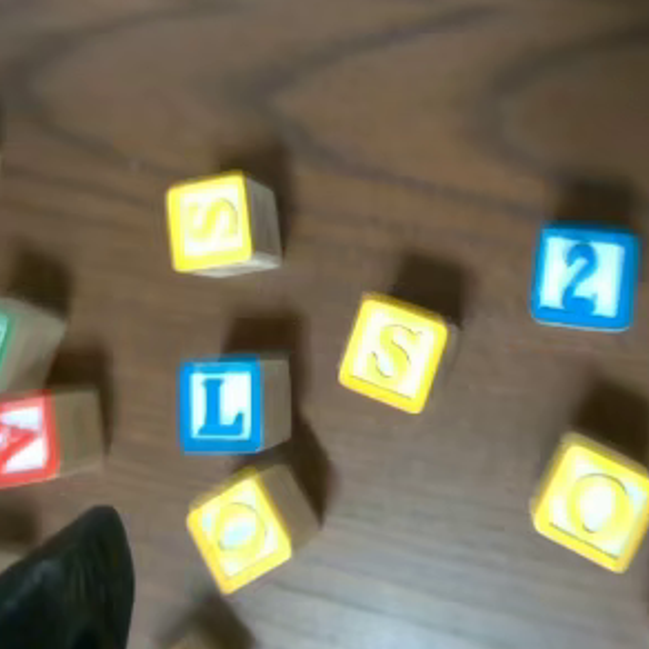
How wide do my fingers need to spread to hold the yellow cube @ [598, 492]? Roughly 0.034 m
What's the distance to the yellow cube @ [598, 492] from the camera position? Roughly 0.219 m
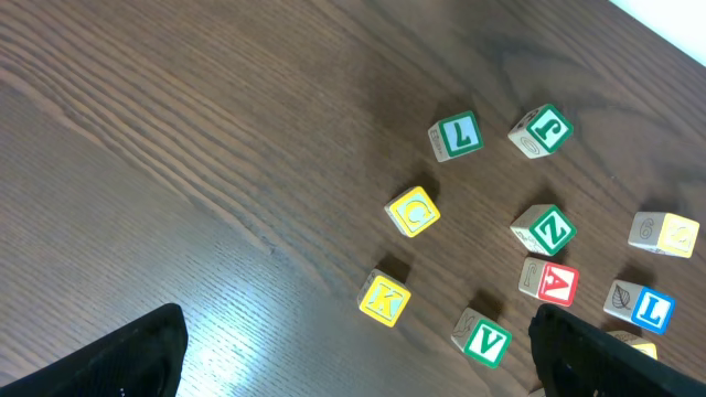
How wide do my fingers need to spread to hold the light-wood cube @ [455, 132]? Roughly 0.038 m
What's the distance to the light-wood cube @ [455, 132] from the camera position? Roughly 0.279 m
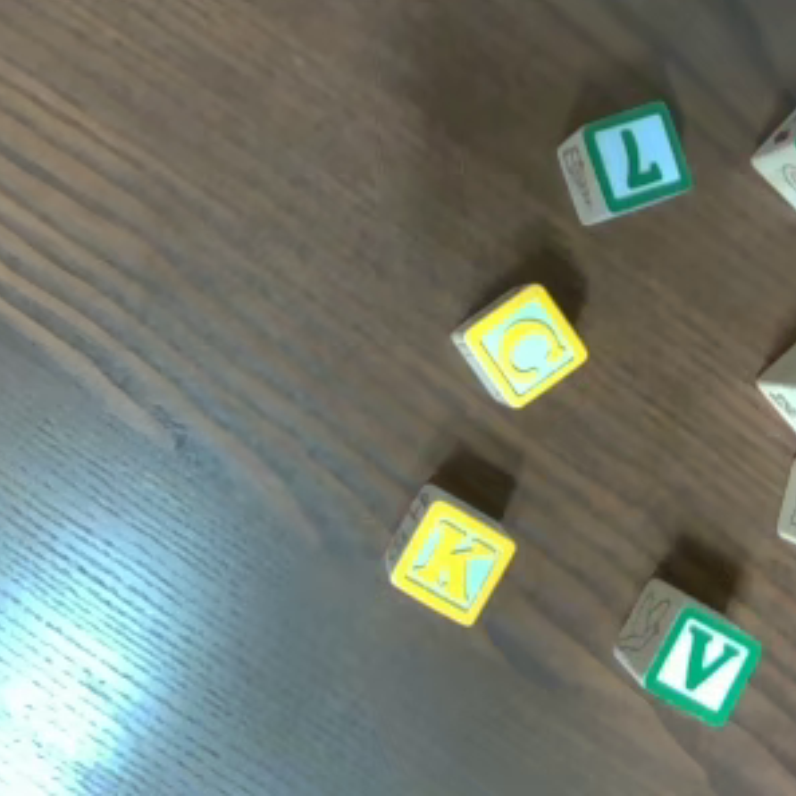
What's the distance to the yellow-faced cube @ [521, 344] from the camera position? Roughly 0.275 m
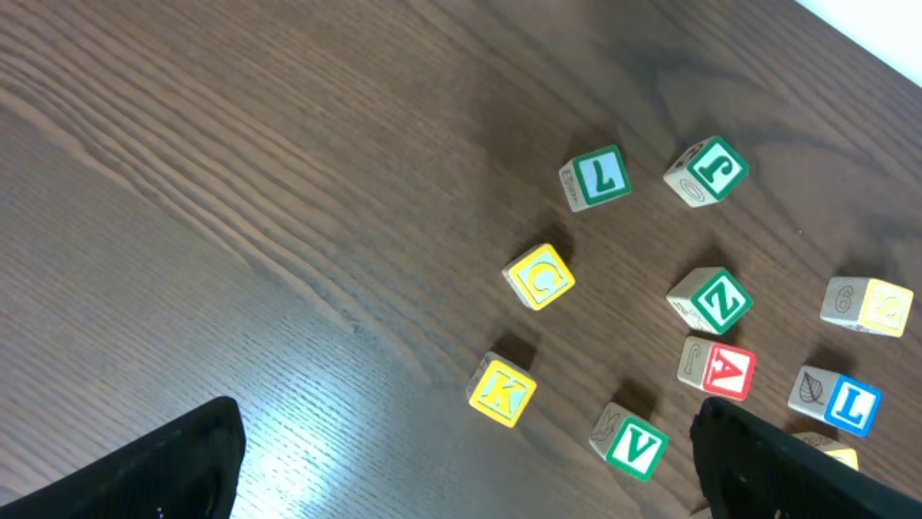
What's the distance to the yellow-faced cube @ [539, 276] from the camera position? Roughly 0.275 m
